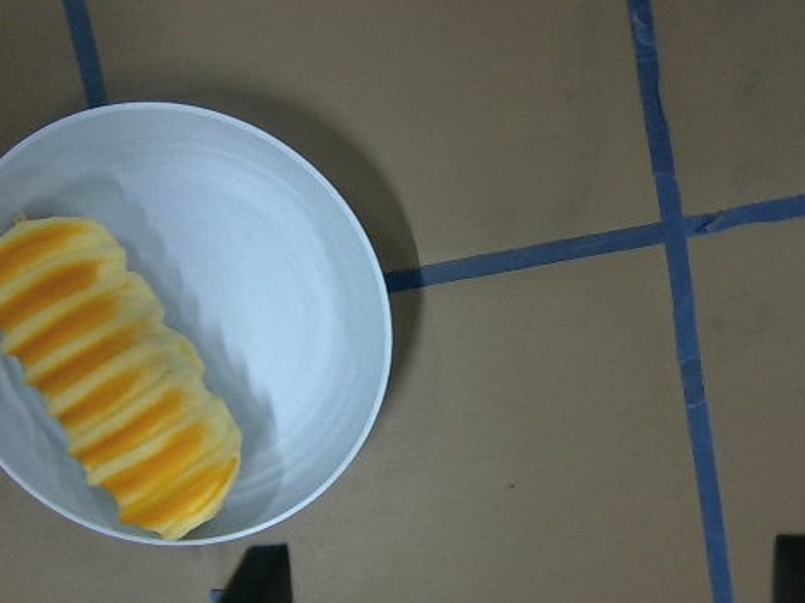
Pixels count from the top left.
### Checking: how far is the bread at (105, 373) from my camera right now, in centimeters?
33.4

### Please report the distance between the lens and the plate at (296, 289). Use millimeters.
371

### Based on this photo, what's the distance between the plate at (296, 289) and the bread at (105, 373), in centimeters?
8.8

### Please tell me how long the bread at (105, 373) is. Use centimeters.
15.0

